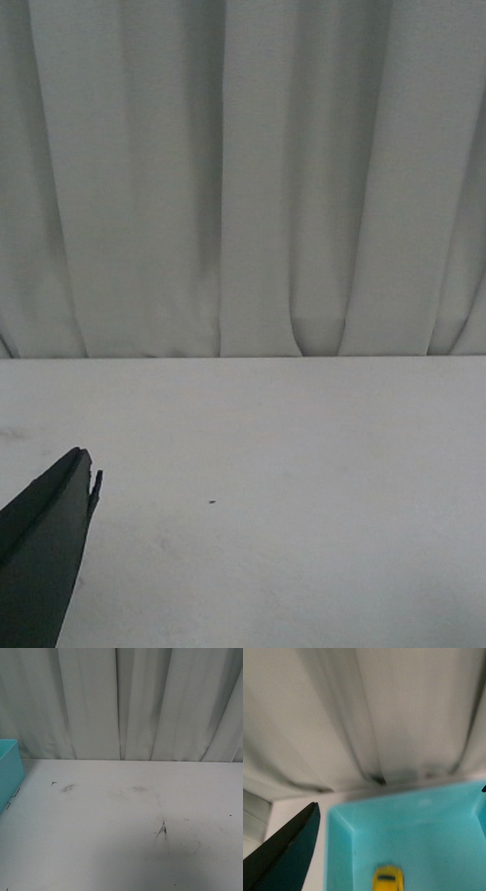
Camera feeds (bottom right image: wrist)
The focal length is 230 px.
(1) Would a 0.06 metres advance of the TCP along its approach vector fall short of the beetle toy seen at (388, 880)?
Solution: Yes
